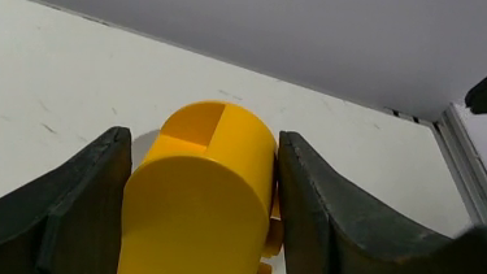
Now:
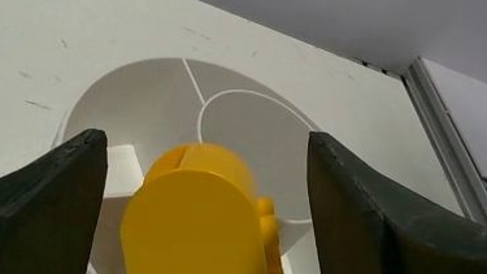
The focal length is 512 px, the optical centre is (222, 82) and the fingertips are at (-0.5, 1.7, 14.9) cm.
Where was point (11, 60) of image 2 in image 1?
[70, 126]
